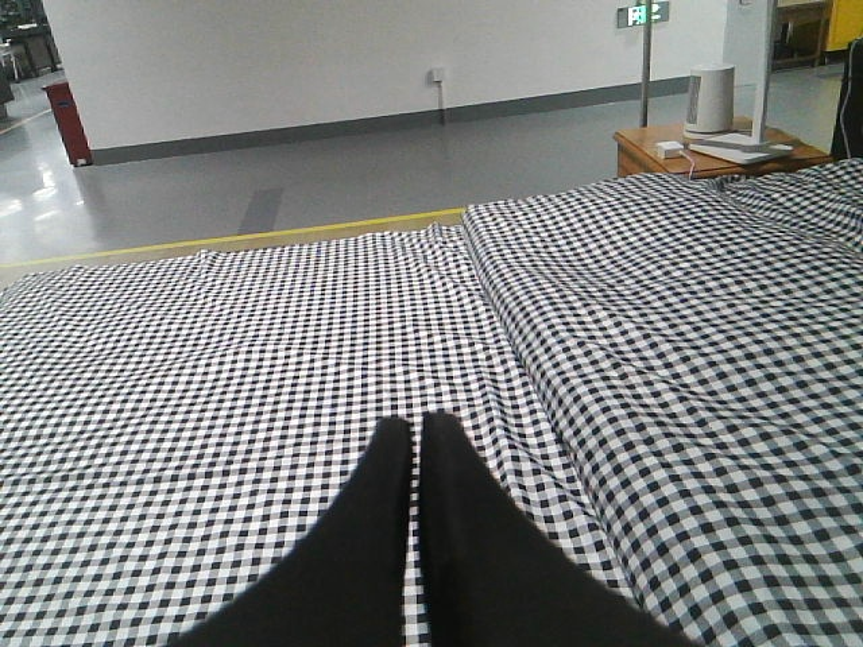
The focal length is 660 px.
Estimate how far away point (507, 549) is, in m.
0.081
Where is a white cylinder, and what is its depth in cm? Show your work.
Pixel: (711, 81)
Endpoints: (708, 134), (710, 65)
Size in pixels = √((710 − 708)² + (134 − 65)²) = 69 px
Actual size ≈ 18.2 cm
Distance = focal length × actual size / size in pixels = 660 × 18.2 / 69 = 174.1 cm
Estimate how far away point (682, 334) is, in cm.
84.0
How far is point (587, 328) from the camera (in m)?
0.893
